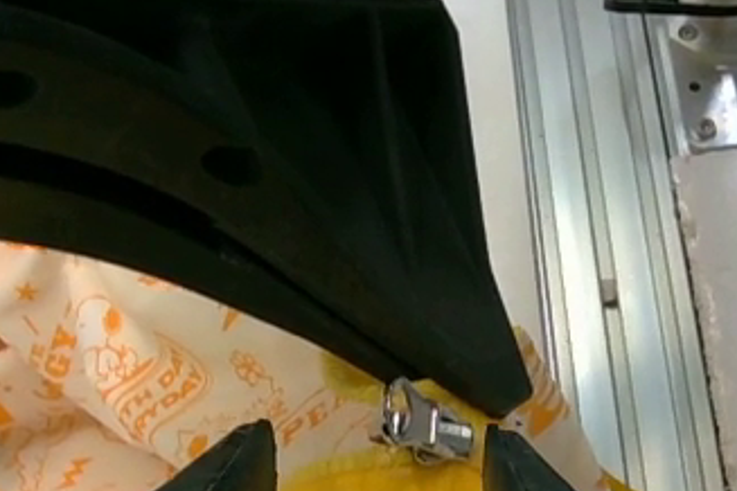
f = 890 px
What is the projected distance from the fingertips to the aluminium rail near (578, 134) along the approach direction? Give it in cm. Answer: Roughly 33.7 centimeters.
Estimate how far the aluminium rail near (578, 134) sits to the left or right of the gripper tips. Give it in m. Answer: Right 0.103 meters.
